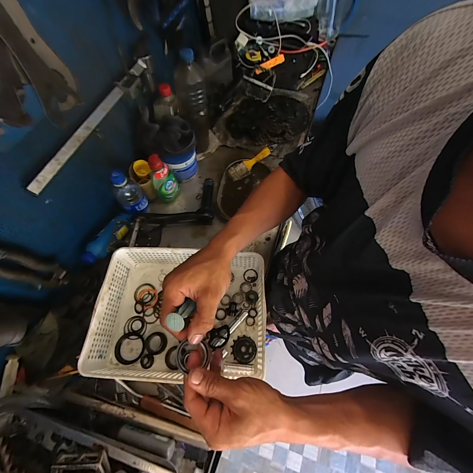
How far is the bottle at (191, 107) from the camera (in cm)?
62.9
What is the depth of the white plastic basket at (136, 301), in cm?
48.9
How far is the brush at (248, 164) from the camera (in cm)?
68.4
